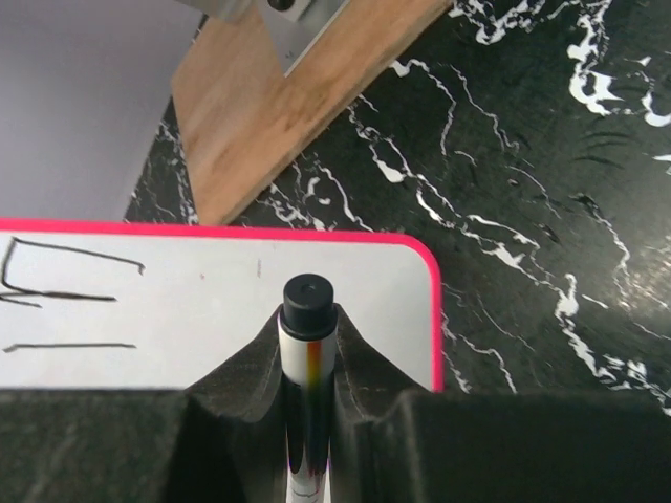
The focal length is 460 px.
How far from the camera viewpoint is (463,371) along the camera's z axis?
0.863ft

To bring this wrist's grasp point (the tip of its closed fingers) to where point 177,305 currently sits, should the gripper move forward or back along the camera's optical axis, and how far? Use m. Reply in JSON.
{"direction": "forward", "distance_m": 0.062}

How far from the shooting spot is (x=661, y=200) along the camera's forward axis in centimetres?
20.5

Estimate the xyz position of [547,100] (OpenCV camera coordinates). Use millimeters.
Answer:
(111, -79, 242)

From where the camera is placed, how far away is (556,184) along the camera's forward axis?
236 millimetres

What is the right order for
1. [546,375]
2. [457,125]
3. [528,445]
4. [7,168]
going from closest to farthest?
1. [528,445]
2. [546,375]
3. [457,125]
4. [7,168]

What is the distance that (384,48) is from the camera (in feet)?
1.013

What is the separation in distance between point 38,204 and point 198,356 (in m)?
0.508

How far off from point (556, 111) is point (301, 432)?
0.212 meters

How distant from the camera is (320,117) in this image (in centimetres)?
34.8

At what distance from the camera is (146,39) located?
525mm

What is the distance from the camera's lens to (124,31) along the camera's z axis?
50.9cm

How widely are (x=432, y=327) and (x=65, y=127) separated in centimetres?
51.9

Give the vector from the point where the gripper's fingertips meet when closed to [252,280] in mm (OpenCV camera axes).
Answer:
(-27, -5, 73)

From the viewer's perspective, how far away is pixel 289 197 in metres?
0.383

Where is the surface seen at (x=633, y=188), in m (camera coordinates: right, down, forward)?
(0.136, -0.029, 0.212)

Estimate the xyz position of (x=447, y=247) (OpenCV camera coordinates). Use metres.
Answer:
(0.067, -0.002, 0.276)

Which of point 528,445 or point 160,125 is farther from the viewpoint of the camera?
point 160,125

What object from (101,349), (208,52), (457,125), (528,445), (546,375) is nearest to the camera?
(528,445)

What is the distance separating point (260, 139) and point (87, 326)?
0.806 ft

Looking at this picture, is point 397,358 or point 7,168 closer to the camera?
point 397,358

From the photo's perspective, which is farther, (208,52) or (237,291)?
(208,52)

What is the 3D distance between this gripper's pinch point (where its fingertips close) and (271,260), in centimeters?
8.1

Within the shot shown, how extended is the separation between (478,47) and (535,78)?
1.71 inches

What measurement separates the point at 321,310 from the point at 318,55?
308mm

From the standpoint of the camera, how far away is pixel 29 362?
190mm

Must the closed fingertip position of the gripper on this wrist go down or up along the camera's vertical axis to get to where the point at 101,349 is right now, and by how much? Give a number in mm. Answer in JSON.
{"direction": "down", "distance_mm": 25}
